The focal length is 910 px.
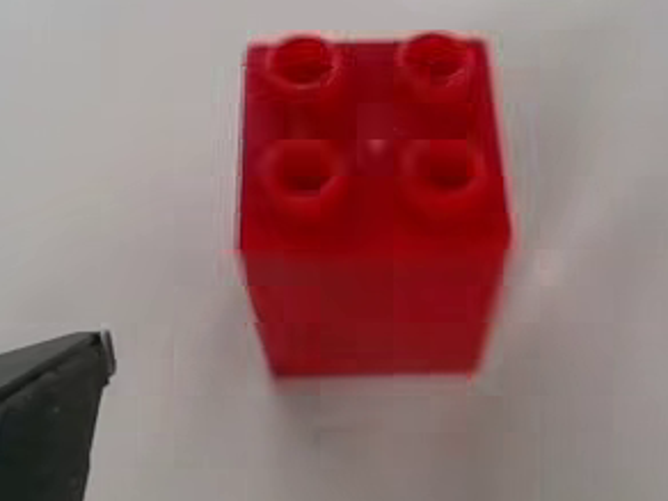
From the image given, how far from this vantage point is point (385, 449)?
0.134m

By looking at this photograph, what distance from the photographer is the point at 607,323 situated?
0.462 ft

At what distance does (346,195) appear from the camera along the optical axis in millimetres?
113

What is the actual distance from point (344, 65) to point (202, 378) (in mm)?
54

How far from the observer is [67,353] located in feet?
0.300

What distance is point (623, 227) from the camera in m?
0.149

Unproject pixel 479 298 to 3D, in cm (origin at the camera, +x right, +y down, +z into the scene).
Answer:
(1.9, 0.6, 11.8)

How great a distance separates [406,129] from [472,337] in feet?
0.103

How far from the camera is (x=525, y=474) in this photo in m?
0.130

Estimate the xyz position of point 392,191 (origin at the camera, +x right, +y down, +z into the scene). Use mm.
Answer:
(7, -7, 113)

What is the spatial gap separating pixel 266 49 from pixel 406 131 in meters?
0.023

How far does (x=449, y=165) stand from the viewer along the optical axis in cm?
11.2

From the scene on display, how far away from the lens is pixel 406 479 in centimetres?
13.2

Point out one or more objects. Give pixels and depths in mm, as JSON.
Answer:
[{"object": "red cube", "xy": [374, 207], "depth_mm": 112}]

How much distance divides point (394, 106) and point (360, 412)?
0.048 m
